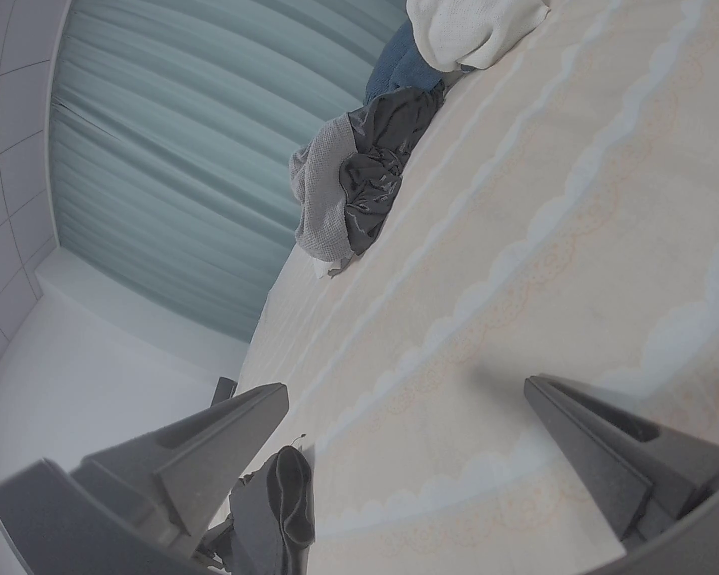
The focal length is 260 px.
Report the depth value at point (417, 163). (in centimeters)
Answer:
It's about 28.8 cm away.
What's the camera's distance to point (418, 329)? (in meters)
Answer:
It's 0.166 m away.
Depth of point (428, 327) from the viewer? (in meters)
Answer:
Roughly 0.158 m.
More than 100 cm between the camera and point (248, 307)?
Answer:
Yes.
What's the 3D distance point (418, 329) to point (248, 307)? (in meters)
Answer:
They're about 2.525 m apart.
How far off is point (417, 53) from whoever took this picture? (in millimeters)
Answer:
Estimated at 242 mm.
